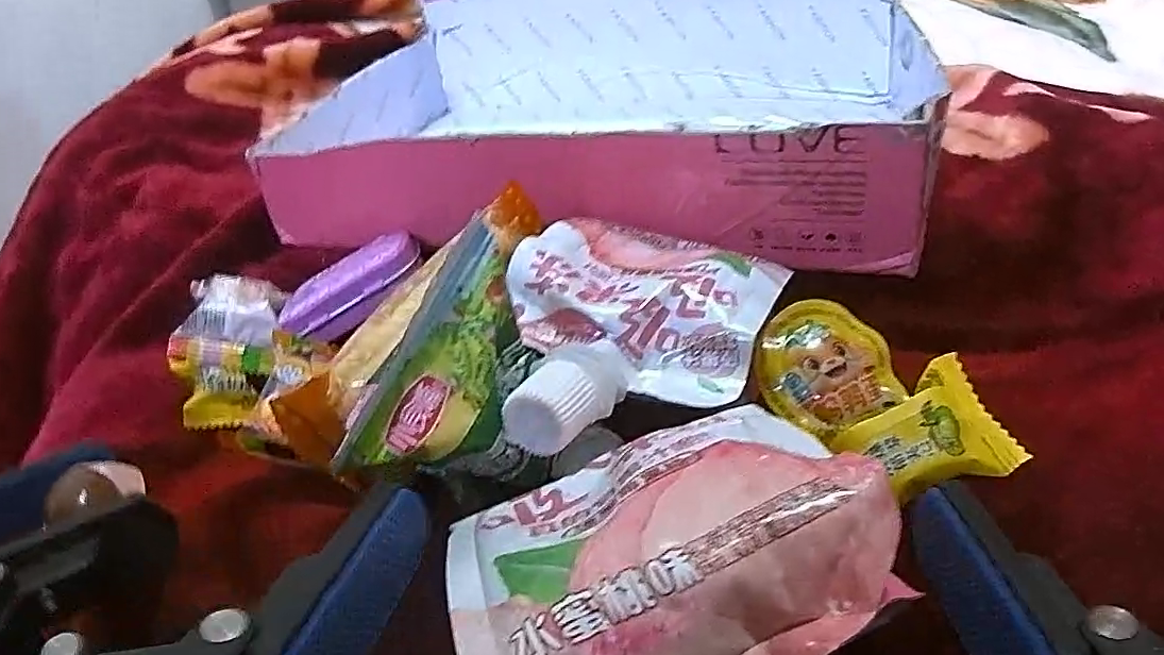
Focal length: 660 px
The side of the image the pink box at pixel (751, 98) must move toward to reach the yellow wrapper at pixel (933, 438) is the right.
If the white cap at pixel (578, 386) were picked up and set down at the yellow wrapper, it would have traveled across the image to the right.
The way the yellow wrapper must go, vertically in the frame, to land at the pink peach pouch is down.
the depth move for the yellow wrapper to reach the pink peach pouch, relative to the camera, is closer
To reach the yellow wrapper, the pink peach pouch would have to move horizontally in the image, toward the right.
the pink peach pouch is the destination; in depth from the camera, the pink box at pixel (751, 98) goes closer
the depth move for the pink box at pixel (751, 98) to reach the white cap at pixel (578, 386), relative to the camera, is closer
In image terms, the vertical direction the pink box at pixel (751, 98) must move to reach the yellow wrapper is down.
